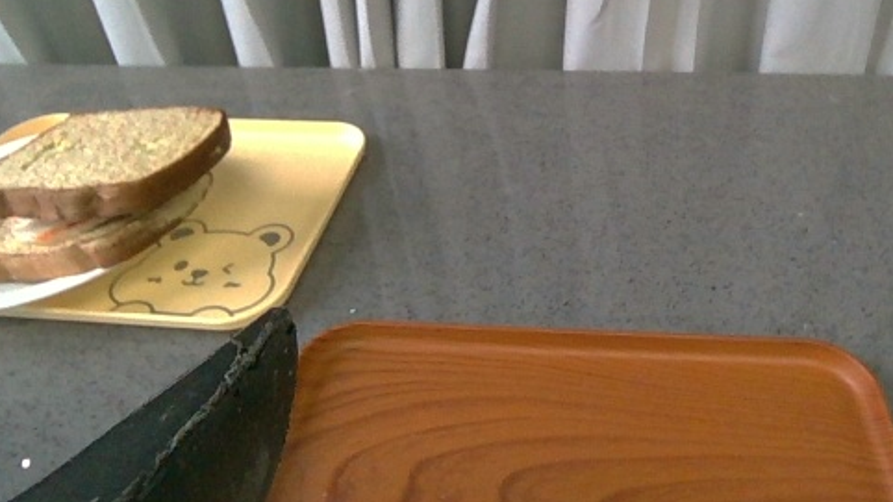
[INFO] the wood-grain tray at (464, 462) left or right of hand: Left
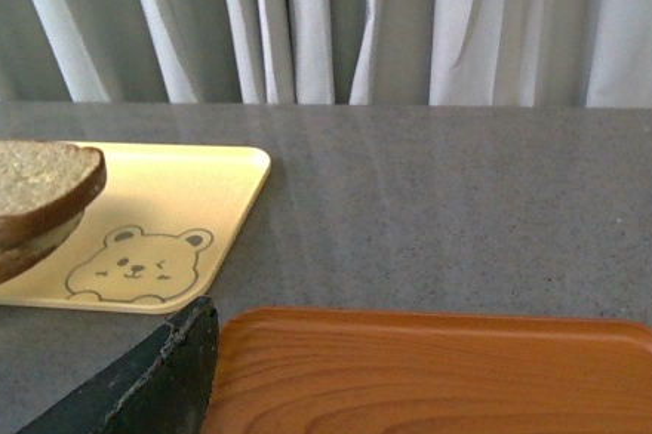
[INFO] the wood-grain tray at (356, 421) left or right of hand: Left
